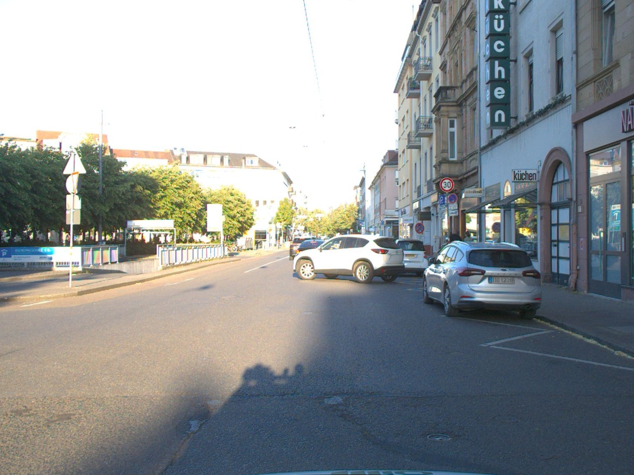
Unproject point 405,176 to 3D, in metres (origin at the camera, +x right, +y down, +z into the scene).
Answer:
(8.78, -5.81, 63.22)

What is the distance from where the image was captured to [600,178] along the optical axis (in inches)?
629

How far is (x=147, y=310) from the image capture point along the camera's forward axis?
1389cm

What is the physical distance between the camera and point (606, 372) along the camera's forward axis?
7286mm

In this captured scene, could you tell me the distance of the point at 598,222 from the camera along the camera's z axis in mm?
16555

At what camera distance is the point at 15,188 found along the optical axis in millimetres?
37872

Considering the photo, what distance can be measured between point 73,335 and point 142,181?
4566 cm

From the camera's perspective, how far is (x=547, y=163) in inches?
783

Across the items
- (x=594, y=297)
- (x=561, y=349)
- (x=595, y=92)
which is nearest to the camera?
(x=561, y=349)

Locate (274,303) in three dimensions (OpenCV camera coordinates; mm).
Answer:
(-990, 1469, 15069)

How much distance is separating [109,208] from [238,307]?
1490 inches

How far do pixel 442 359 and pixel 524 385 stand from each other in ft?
5.04

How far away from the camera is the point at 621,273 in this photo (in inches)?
586

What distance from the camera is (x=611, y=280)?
15422mm

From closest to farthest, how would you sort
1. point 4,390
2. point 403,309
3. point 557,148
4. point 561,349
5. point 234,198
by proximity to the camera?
1. point 4,390
2. point 561,349
3. point 403,309
4. point 557,148
5. point 234,198

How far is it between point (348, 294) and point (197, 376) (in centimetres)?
1054

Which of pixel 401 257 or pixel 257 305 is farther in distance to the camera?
pixel 401 257

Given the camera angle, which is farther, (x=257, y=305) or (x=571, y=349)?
(x=257, y=305)

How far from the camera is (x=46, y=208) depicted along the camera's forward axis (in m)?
43.2

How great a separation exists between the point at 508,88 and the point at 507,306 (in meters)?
12.8

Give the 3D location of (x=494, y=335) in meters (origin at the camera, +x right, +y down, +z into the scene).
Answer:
(2.81, 1.48, 10.03)

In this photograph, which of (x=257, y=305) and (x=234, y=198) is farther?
(x=234, y=198)

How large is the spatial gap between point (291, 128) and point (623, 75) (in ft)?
88.7
